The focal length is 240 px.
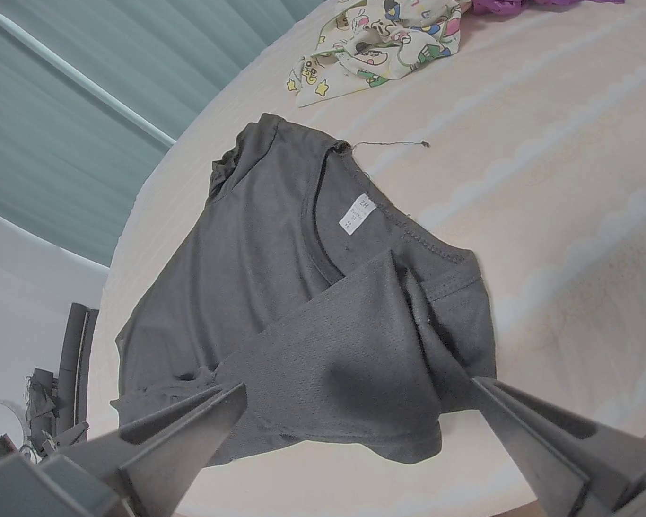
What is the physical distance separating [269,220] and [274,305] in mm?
94

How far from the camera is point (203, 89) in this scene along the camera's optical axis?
1237mm

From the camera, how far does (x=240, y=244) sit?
26.8 cm

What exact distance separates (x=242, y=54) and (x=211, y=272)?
1.499 m

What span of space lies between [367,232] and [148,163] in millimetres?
1933

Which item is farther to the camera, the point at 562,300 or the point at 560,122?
the point at 560,122

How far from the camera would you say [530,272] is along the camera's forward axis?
0.104 m

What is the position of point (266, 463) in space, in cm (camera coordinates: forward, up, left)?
(15.1, -15.3, 4.6)

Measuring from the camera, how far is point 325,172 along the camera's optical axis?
0.756 ft

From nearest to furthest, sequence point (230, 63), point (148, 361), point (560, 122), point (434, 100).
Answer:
point (560, 122)
point (434, 100)
point (148, 361)
point (230, 63)

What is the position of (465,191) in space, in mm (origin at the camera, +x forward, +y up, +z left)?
(145, 46, -94)

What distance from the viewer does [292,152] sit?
0.926 ft

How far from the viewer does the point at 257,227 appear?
0.260 m

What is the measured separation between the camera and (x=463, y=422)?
0.317 ft

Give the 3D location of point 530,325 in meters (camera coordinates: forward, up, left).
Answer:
(0.095, -0.034, -0.104)

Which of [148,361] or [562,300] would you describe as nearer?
[562,300]

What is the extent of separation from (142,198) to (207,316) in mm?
1223

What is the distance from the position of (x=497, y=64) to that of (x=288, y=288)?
291 mm

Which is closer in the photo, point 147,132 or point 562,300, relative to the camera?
point 562,300

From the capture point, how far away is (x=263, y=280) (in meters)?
0.223

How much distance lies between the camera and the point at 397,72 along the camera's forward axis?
0.230m

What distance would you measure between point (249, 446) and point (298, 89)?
17.72 inches

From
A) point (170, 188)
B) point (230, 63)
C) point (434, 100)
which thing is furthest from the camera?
point (230, 63)
